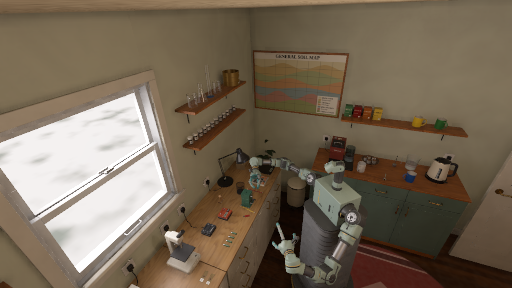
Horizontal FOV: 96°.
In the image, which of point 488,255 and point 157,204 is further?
point 488,255

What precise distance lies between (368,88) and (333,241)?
5.267ft

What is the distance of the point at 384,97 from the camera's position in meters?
2.36

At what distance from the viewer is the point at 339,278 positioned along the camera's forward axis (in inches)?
74.86

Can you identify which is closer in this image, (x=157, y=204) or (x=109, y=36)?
(x=109, y=36)

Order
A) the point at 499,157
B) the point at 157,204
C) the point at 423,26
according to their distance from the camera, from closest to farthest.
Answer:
the point at 157,204
the point at 423,26
the point at 499,157

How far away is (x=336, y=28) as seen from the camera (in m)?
2.24

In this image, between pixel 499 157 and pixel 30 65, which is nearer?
pixel 30 65

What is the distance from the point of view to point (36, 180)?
4661 millimetres

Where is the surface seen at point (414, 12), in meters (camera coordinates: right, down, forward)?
(1.347, -1.118, 1.961)

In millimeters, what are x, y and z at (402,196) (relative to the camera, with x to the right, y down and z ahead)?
(1445, 518, 2277)

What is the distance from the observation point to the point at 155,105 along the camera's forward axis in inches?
58.04

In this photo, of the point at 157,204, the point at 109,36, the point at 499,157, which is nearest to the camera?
the point at 109,36

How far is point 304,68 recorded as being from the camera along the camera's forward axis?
2513 millimetres

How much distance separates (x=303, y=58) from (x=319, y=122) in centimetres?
76.3

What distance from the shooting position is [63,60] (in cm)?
98.5

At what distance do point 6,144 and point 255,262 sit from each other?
7.60 metres

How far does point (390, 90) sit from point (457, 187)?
111.7cm

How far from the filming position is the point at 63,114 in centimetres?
102.1

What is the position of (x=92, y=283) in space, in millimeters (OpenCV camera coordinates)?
(-890, 759, 1256)

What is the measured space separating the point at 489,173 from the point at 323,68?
6.479ft

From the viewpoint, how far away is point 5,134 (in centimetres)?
85.6

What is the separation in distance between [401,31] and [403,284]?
2.41 m
